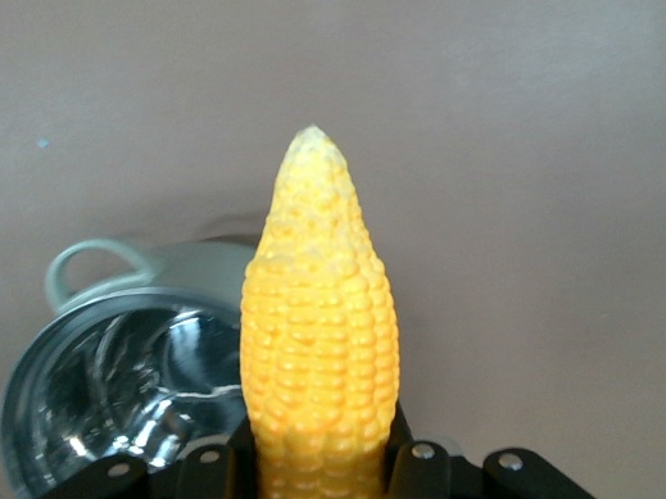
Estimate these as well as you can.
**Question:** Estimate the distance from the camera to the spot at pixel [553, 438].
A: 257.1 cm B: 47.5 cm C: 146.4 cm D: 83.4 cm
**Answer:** B: 47.5 cm

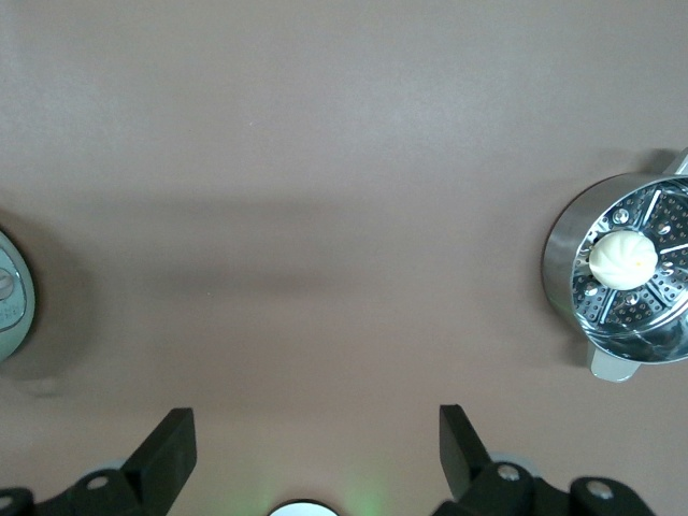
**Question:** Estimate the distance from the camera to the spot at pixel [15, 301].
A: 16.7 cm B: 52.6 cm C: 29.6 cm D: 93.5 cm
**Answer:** B: 52.6 cm

